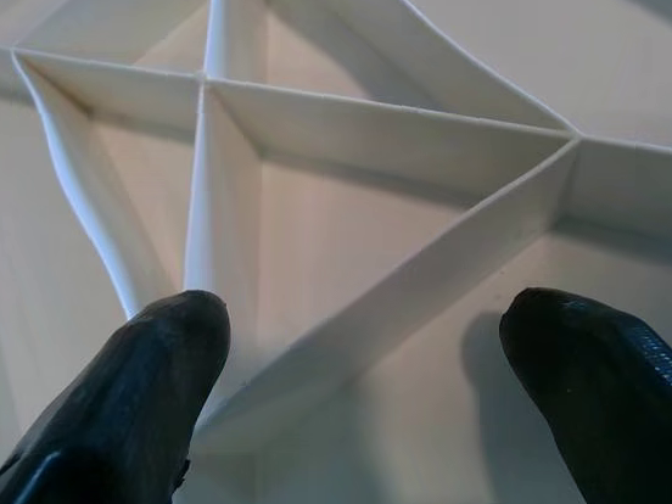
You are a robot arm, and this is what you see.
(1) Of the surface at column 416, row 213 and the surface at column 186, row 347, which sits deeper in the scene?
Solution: The surface at column 416, row 213
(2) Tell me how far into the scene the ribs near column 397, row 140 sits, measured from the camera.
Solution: 11.7 cm
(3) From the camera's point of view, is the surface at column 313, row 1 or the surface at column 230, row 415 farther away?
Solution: The surface at column 313, row 1
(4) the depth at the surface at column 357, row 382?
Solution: 11.4 cm
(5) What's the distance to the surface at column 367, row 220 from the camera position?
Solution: 12.9 cm
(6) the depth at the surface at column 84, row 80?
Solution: 16.4 cm
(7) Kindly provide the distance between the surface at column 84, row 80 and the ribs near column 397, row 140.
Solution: 11.5 cm
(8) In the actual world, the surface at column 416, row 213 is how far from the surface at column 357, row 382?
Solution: 4.4 cm
